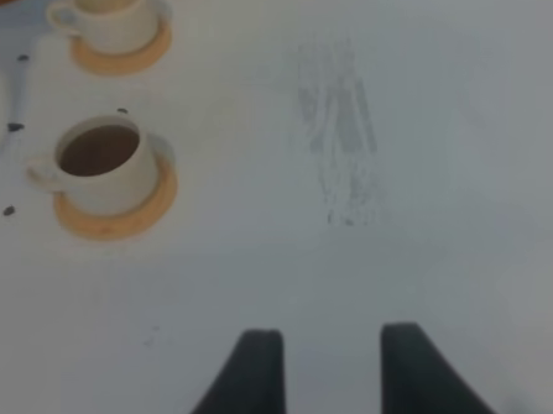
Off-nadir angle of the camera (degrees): 39°
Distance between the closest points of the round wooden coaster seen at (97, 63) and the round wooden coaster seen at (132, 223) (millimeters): 94 millimeters
